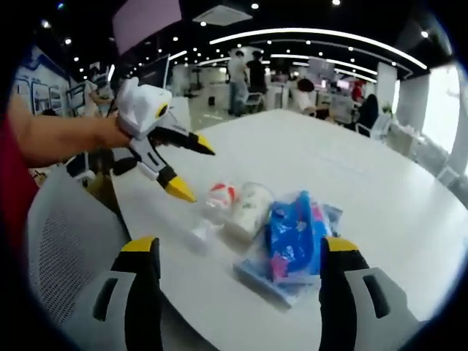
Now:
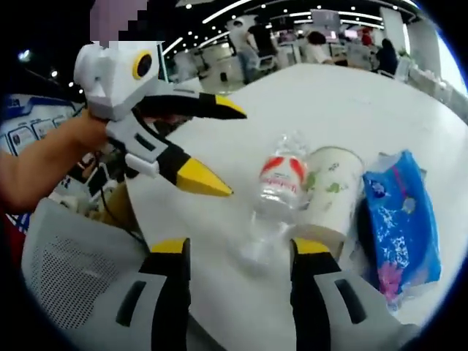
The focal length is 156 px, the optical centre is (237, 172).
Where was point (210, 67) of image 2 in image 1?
[203, 88]
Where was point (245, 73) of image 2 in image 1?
[232, 103]
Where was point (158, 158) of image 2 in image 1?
[160, 171]
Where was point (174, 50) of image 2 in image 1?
[175, 61]
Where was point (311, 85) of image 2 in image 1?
[276, 134]
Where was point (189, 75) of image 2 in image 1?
[180, 90]
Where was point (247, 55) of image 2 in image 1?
[238, 87]
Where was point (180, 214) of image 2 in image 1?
[154, 209]
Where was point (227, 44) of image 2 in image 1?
[224, 70]
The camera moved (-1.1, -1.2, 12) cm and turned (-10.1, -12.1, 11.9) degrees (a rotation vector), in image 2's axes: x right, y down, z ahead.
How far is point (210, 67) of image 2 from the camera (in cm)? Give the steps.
Match in image 1: (203, 88)
Lens distortion: too large to triangulate
Estimated depth ≈ 402.9 cm
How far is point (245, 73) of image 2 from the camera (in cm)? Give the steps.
Match in image 1: (232, 103)
Lens distortion: too large to triangulate
Estimated depth ≈ 298.5 cm
